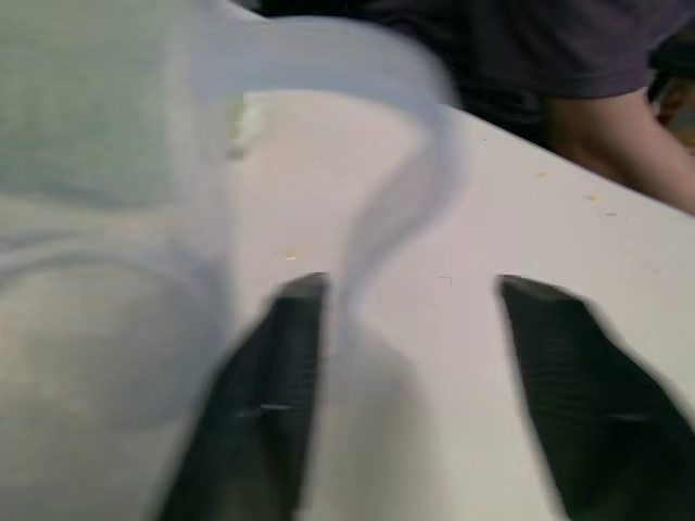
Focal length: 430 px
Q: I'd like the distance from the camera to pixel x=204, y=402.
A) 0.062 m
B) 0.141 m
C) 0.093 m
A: A
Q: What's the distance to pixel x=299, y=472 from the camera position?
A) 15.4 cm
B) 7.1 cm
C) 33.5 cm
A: B
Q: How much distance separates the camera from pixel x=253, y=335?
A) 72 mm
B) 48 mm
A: A
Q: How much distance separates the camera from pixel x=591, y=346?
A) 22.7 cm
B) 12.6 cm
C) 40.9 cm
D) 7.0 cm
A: D
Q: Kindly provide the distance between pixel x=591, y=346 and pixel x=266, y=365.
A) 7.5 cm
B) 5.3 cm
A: B
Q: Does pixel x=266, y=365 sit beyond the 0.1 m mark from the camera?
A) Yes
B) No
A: B
